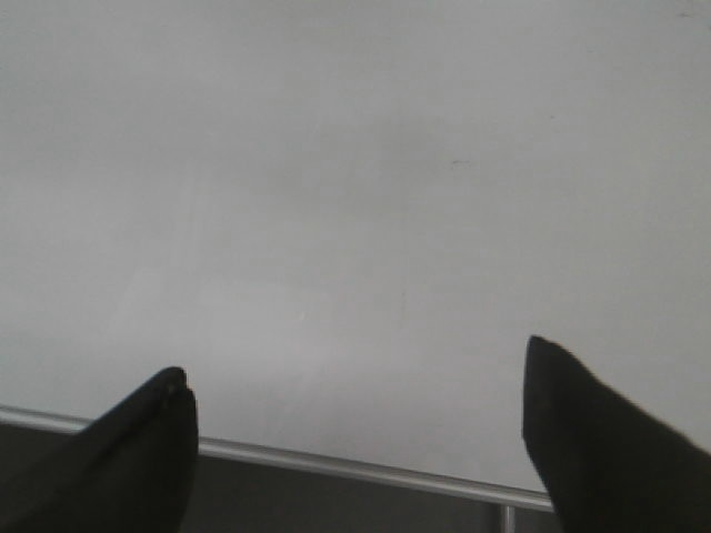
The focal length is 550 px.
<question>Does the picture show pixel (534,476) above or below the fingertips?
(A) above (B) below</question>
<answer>(B) below</answer>
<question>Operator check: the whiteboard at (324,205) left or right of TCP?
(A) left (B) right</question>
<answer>(A) left</answer>
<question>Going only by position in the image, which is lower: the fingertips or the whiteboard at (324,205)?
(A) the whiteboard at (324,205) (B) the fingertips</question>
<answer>(B) the fingertips</answer>
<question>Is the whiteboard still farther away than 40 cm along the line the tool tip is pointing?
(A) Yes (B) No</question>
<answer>(B) No</answer>
